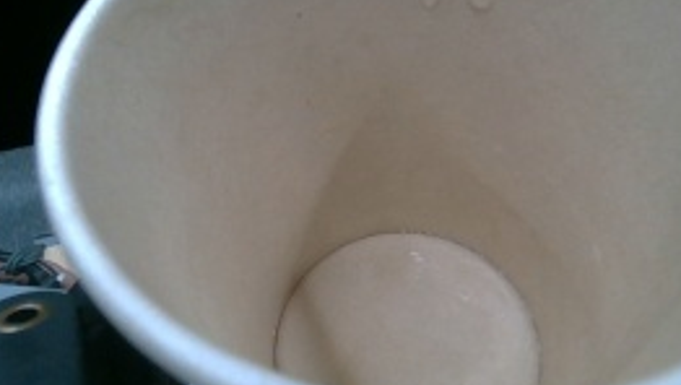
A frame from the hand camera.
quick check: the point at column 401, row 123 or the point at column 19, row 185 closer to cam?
The point at column 401, row 123
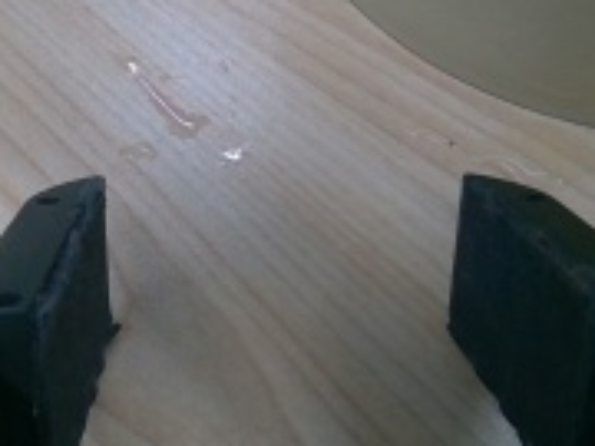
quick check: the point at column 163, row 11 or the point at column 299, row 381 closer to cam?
The point at column 299, row 381
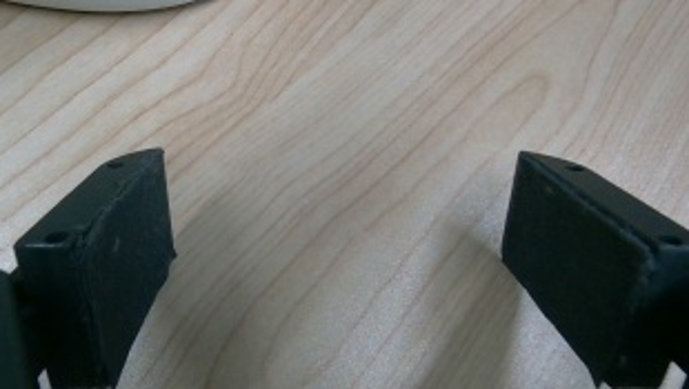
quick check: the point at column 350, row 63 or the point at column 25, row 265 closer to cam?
The point at column 25, row 265
